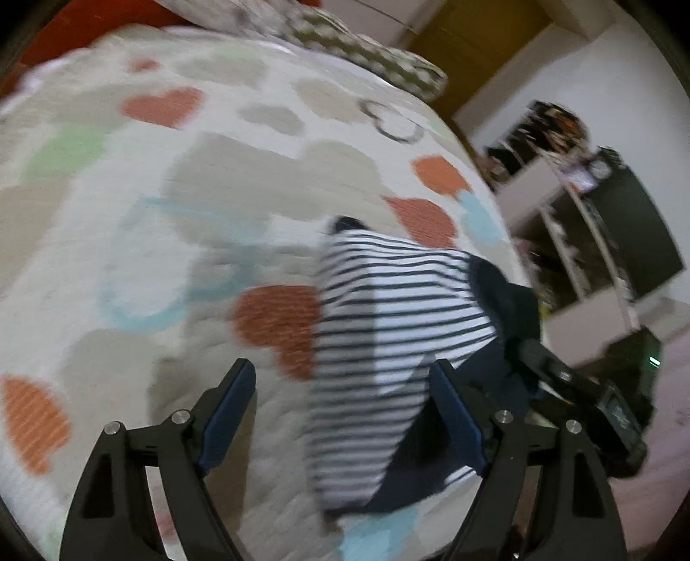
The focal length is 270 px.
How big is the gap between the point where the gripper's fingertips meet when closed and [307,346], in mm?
24

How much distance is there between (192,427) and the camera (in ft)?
0.217

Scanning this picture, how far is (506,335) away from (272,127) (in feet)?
0.849

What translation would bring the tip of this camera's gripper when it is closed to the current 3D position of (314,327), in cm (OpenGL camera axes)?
(-1.6, 1.3, -2.1)

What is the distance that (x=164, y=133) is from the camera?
0.156 metres

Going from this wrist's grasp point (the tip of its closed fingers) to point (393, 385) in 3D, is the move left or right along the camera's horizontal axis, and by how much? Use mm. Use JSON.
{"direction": "right", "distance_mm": 23}

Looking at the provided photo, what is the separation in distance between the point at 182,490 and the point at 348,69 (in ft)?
2.061

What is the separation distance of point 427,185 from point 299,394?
0.887 feet

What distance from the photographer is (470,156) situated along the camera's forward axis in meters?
2.205

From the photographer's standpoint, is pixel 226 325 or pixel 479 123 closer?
pixel 226 325

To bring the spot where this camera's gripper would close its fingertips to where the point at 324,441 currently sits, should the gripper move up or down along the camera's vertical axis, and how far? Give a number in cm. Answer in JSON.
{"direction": "down", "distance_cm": 3.9}

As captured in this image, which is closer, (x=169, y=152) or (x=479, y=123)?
(x=169, y=152)

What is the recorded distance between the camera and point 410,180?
0.278 m

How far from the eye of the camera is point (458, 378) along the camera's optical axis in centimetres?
9.4

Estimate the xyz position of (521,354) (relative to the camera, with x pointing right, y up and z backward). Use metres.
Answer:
(0.105, -0.038, -0.127)

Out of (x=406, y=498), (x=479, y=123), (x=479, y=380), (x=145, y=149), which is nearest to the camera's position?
(x=406, y=498)

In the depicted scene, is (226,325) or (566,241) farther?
(566,241)

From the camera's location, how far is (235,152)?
0.591 feet

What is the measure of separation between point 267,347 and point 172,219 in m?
0.099

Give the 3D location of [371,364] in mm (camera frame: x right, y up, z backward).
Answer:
(13, -33, -115)

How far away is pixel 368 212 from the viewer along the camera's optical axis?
21.8 cm

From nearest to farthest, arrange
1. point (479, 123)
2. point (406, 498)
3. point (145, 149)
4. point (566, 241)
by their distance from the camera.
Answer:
point (406, 498)
point (145, 149)
point (566, 241)
point (479, 123)

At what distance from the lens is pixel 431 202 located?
27.6 centimetres

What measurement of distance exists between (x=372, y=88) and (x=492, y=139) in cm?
243.9

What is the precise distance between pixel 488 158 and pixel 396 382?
2.363m

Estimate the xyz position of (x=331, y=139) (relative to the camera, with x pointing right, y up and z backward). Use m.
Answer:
(-0.011, 0.158, -0.247)

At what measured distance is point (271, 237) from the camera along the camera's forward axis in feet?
0.534
